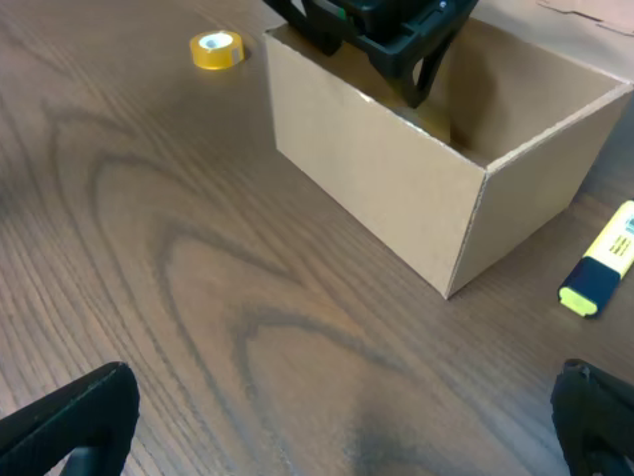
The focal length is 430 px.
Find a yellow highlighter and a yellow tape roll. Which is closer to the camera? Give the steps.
Yellow highlighter: at (590, 284), depth: about 25.4 cm
Yellow tape roll: at (215, 46), depth: about 45.2 cm
Depths: 25.4 < 45.2
Closer: yellow highlighter
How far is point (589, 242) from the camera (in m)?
0.298
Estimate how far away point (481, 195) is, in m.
0.203
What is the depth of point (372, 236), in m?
0.299
